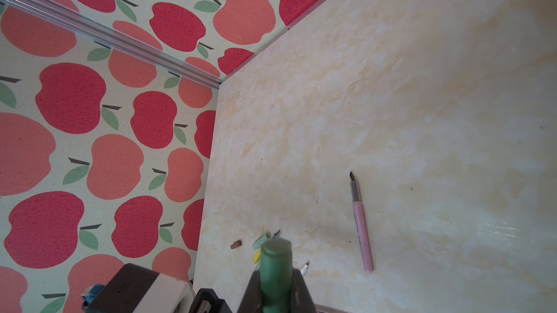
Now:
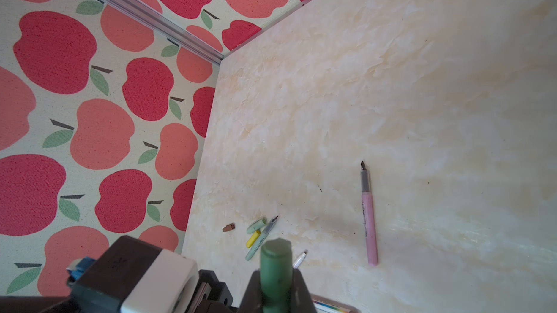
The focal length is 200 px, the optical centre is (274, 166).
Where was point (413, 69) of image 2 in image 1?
[388, 83]
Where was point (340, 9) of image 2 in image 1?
[320, 31]
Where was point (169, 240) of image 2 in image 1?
[182, 260]
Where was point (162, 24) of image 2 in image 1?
[163, 59]
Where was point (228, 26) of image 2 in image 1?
[222, 54]
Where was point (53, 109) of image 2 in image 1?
[71, 149]
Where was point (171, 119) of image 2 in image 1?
[177, 145]
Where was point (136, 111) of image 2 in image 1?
[144, 141]
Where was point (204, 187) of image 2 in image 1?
[212, 206]
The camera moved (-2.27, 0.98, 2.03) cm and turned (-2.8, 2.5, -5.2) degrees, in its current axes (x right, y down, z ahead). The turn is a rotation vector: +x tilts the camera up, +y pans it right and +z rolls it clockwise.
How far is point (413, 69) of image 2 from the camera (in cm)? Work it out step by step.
In image 1: (388, 83)
Lens distortion: small, but non-square pixels can throw off triangulation
Depth by eye ≈ 24.9 cm
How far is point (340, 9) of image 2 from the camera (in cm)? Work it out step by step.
In image 1: (320, 31)
Lens distortion: small, but non-square pixels can throw off triangulation
Depth by eye ≈ 35.3 cm
